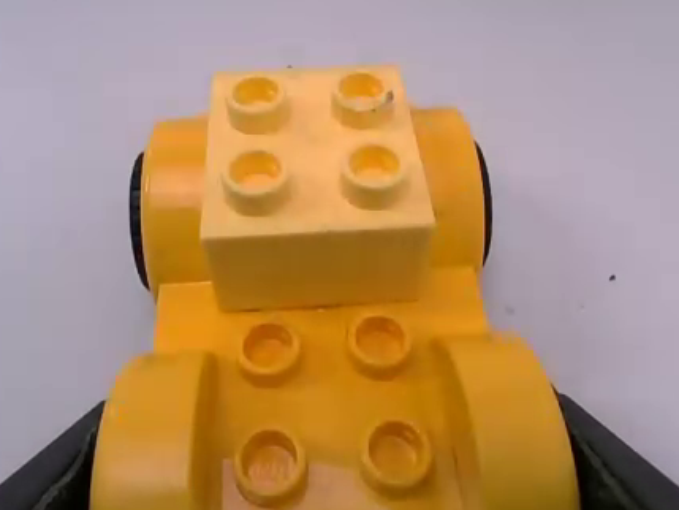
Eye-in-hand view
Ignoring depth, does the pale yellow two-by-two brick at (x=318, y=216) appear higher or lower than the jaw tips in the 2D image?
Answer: higher
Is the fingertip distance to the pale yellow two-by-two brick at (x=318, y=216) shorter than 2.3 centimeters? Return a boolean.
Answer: false
